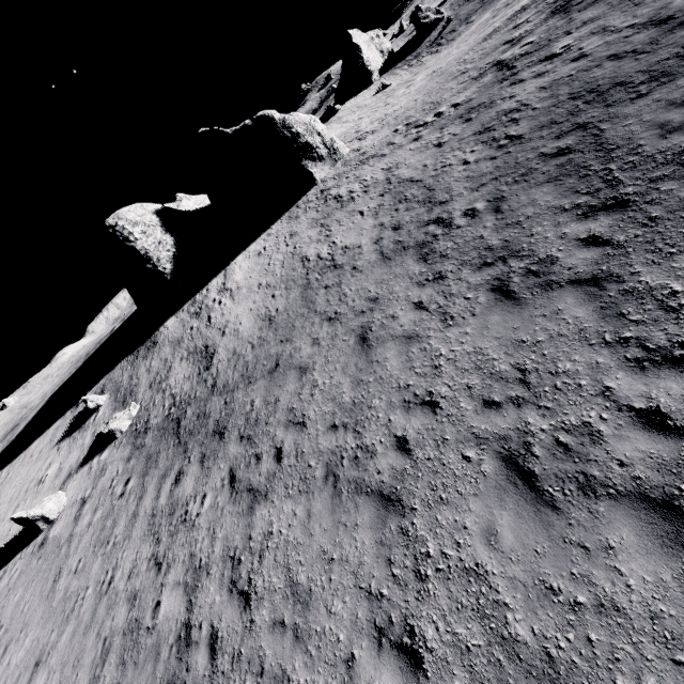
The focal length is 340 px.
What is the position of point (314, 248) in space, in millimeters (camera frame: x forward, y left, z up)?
(17719, 1412, 4845)

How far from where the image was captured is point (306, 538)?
24.3 feet

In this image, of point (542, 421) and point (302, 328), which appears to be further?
point (302, 328)

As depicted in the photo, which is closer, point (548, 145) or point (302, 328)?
point (548, 145)

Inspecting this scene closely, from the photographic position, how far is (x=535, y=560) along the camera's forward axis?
466 centimetres

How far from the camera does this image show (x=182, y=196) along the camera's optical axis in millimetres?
29422

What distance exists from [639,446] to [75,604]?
1596 centimetres

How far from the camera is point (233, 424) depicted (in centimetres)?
1230

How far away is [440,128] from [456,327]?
1360cm

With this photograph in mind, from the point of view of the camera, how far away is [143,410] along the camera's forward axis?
17719mm

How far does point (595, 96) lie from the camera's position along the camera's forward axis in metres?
10.1

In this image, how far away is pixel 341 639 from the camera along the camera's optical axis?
18.6ft

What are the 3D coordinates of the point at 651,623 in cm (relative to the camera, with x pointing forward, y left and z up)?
(369, -334, -304)

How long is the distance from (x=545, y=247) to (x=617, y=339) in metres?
3.11

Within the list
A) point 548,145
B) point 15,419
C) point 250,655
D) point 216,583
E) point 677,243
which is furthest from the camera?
point 15,419

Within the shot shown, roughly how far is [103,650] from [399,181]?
64.6 ft

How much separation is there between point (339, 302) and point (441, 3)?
79009mm

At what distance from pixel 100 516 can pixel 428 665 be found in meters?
14.3

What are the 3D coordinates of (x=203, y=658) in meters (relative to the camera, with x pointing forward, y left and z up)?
(7.16, 2.90, -6.64)

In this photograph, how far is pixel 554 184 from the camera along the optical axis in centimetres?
902

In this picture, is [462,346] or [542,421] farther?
[462,346]

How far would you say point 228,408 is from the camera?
1327 centimetres

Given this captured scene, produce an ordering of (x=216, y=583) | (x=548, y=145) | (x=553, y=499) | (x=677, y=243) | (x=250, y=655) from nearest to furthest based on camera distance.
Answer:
(x=553, y=499)
(x=677, y=243)
(x=250, y=655)
(x=216, y=583)
(x=548, y=145)
